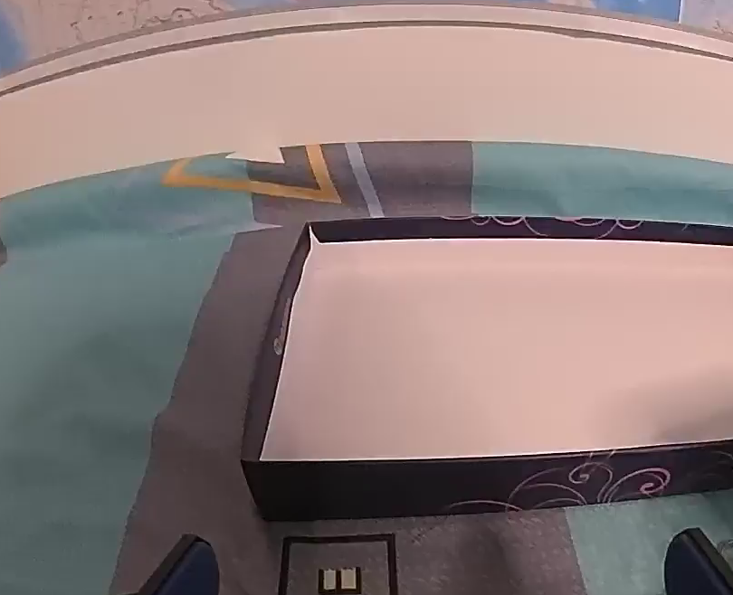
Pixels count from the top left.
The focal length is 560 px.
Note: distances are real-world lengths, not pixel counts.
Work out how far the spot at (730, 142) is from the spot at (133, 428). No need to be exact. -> About 0.48 metres.
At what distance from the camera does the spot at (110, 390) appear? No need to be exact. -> About 0.26 metres.
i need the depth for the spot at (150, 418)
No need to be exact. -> About 0.24 metres.
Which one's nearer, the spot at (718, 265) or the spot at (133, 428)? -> The spot at (133, 428).
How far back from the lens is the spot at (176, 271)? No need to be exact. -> About 0.36 metres.
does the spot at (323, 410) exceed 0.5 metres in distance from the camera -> No.
